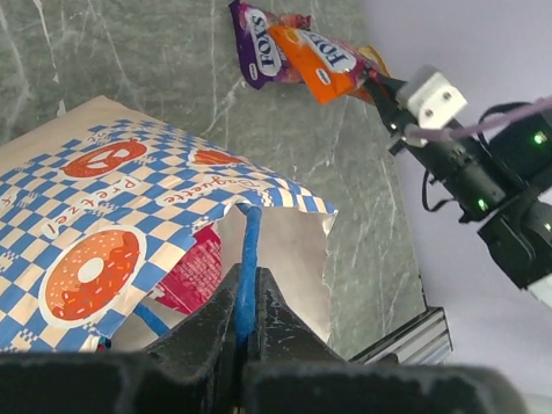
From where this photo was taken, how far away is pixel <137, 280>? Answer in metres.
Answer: 0.197m
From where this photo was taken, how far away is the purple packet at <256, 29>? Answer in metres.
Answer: 0.644m
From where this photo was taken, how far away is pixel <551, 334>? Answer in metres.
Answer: 0.789m
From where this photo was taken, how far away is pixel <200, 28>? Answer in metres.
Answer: 0.621m
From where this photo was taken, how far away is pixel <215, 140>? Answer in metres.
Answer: 0.612m
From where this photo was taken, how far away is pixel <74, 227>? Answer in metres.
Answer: 0.231m
